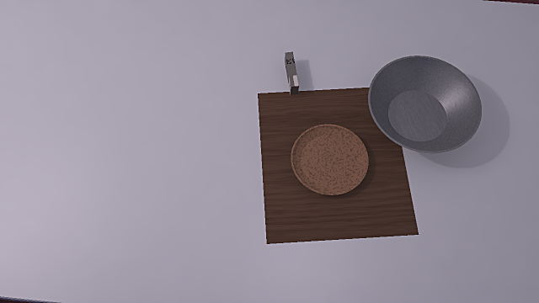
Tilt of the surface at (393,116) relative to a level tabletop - 1°
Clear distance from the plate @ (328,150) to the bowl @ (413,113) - 4 cm
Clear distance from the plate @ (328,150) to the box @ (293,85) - 8 cm
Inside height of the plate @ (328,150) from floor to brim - 1 cm
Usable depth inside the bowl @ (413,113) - 5 cm
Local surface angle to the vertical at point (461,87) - 39°
